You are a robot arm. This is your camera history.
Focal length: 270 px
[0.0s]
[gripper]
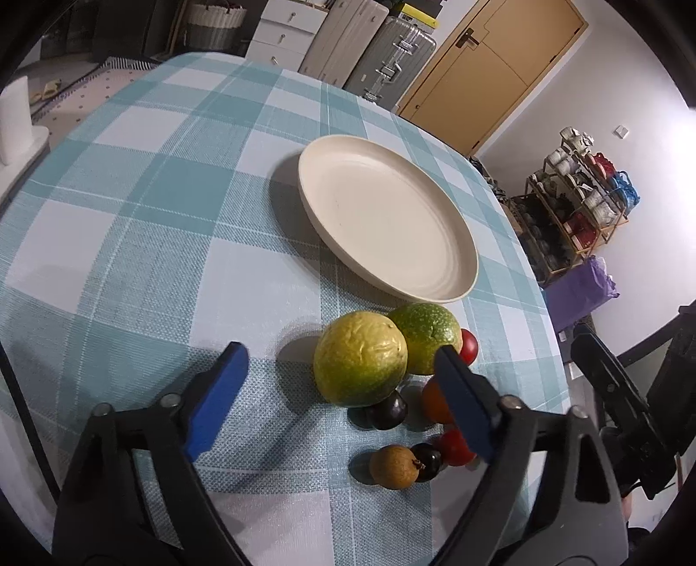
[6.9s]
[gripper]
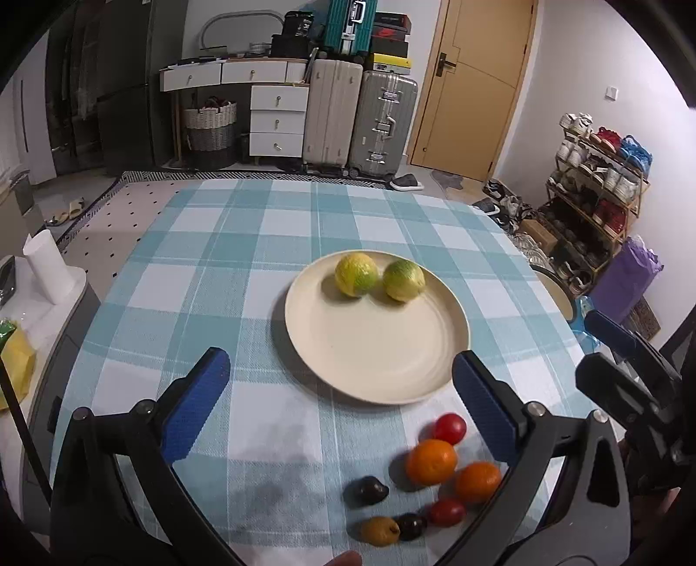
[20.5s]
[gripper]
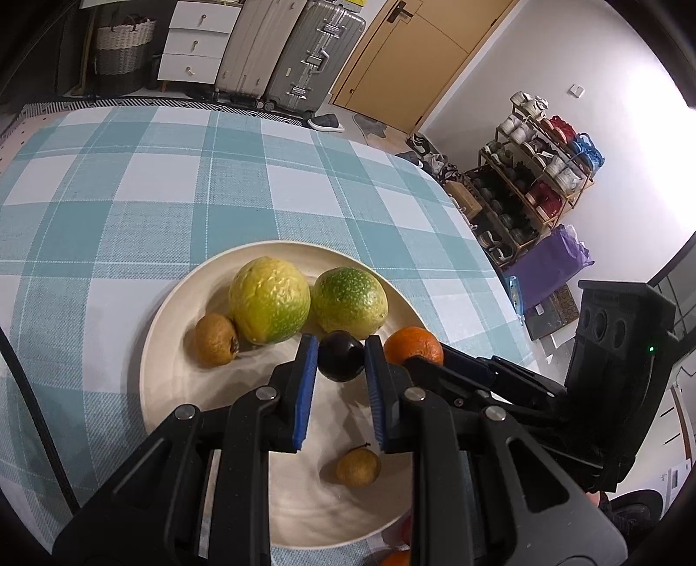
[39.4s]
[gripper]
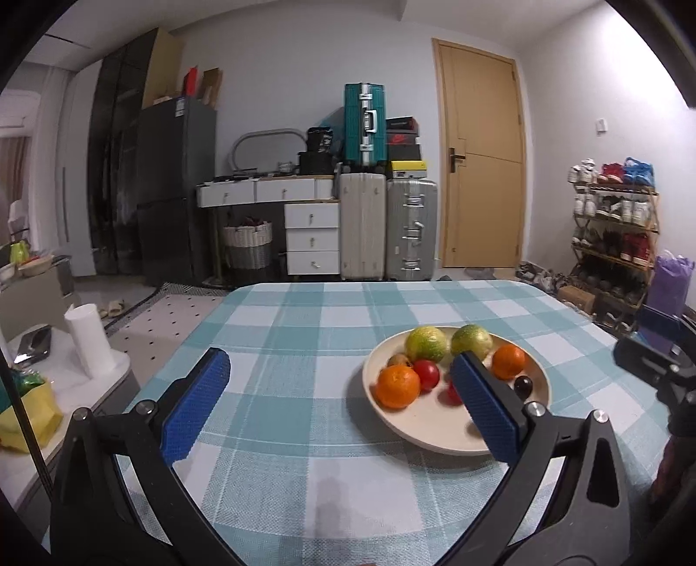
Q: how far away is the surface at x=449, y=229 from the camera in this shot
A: 84.8 inches
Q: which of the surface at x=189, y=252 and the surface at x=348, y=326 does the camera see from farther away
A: the surface at x=189, y=252
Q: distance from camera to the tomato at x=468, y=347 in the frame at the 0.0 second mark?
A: 7.0 inches
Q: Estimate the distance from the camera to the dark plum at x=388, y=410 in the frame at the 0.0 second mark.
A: 5.2 inches
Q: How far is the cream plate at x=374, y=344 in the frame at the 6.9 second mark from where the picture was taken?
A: 10.4 inches
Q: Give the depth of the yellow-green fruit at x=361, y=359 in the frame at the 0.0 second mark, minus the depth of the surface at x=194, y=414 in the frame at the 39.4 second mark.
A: 1.7 inches
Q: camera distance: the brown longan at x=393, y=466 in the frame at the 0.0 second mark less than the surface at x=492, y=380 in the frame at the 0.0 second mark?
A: yep
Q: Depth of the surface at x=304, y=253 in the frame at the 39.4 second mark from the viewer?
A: 68.4 inches
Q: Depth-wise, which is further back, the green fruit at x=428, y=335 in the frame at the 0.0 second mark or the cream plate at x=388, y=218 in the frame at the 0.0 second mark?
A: the cream plate
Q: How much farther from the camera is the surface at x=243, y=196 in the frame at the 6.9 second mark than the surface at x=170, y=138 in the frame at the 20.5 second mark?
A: 8.8 inches
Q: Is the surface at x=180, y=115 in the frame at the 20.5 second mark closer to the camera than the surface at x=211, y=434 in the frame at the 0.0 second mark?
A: nope
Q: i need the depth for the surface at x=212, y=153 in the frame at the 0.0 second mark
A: 7.7 inches
